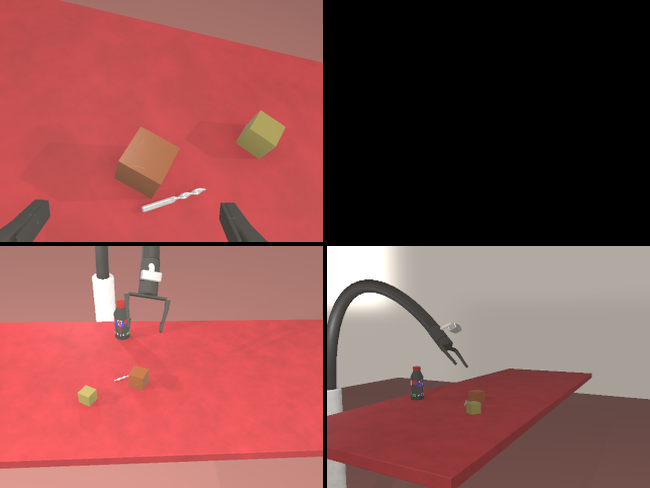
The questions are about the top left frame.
Q1. Given 100 millimeters, is pixel 136,160 nearer the camera than that?
A1. No.

Q2. Of the two, pixel 72,8 and the cube at 146,162, which one is farther back?
A2. Pixel 72,8.

Q3. What's the distance between pixel 72,8 and the cube at 146,162? Report lengths in mm. Roughly is fine.
A3. About 282 millimeters.

Q4. Camera distance of pixel 292,13? Report lengths in mm. Roughly is fine.
A4. About 2116 millimeters.

Q5. Range to pixel 166,94? Report lengths in mm. Roughly is fine.
A5. About 350 millimeters.

